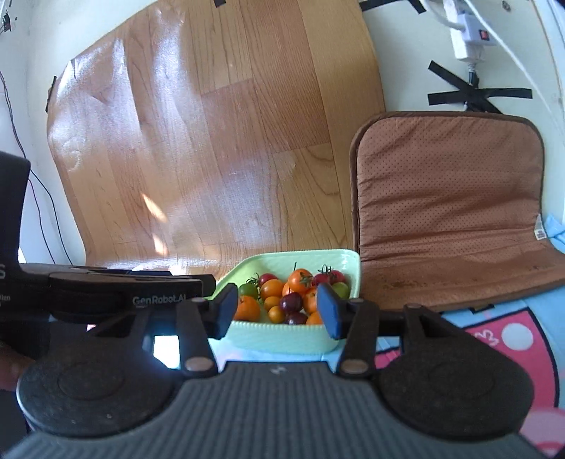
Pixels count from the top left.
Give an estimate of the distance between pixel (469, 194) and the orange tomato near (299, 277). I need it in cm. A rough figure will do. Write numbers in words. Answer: thirty centimetres
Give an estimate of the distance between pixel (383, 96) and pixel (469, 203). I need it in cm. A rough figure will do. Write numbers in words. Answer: twenty-one centimetres
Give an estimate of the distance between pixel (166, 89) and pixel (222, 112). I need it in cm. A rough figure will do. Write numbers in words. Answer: twelve centimetres
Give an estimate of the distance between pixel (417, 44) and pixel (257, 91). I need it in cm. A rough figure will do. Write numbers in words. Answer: twenty-six centimetres
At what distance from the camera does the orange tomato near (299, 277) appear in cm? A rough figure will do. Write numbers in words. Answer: thirty centimetres
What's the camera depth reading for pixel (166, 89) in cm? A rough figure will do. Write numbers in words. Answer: thirty-eight centimetres
